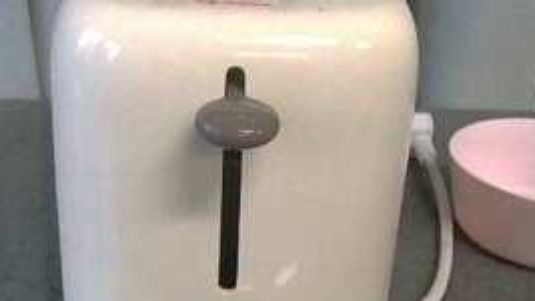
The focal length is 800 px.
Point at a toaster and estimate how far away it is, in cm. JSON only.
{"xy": [233, 113], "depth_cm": 22.2}
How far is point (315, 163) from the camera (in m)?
0.252
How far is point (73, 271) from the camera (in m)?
0.291
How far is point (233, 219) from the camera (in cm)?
25.7
